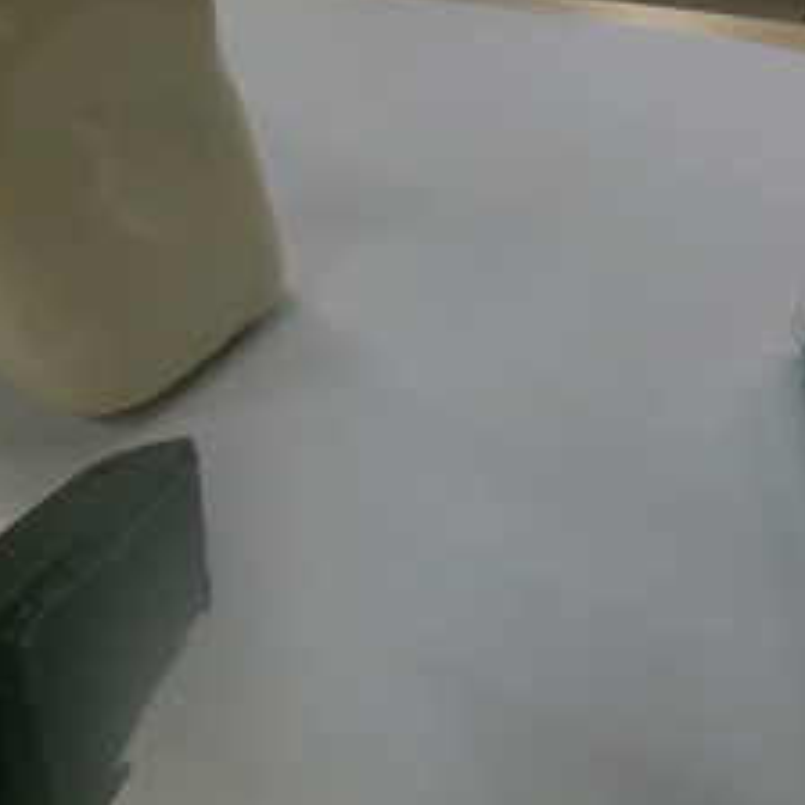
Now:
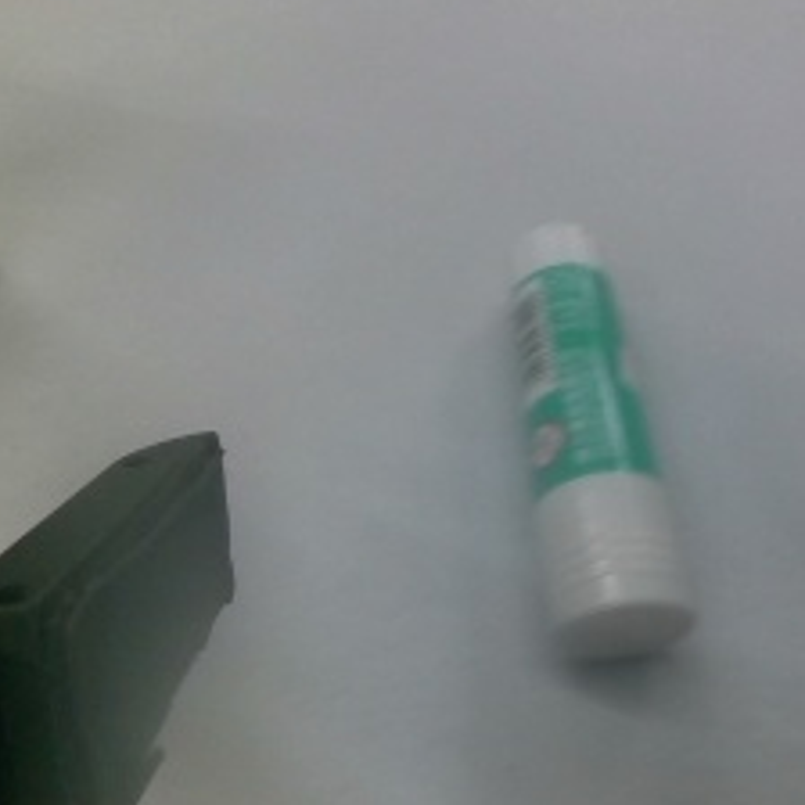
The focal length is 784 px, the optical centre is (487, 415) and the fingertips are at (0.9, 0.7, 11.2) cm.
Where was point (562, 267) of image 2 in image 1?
out of view
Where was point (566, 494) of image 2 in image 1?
out of view
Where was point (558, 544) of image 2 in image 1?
out of view
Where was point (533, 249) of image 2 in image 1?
out of view
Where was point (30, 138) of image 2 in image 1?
[322, 200]
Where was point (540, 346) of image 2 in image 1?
out of view
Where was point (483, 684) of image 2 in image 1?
out of view
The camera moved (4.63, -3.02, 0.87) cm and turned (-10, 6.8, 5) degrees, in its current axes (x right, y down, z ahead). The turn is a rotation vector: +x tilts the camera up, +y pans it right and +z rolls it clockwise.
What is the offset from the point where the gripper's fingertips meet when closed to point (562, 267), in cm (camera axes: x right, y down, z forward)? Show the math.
In image 1: out of view, so can't triangulate
Depth ≈ 17.5 cm
Right of the camera = (x - centre x) * depth / focal length = (562 - 487) * 17.5 / 784 = 1.7 cm
Down from the camera = (y - centre y) * depth / focal length = (267 - 415) * 17.5 / 784 = -3.3 cm
Offset = (right, down, depth) - fingertips = (1.7, -3.3, 17.5) - (0.9, 0.7, 11.2) = (0.8, -4.0, 6.3) cm
Between the fingers? no
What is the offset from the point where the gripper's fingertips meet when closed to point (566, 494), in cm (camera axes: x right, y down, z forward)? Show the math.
In image 1: out of view, so can't triangulate
Depth ≈ 14.3 cm
Right of the camera = (x - centre x) * depth / focal length = (566 - 487) * 14.3 / 784 = 1.4 cm
Down from the camera = (y - centre y) * depth / focal length = (494 - 415) * 14.3 / 784 = 1.4 cm
Offset = (right, down, depth) - fingertips = (1.4, 1.4, 14.3) - (0.9, 0.7, 11.2) = (0.5, 0.7, 3.1) cm
Between the fingers? no
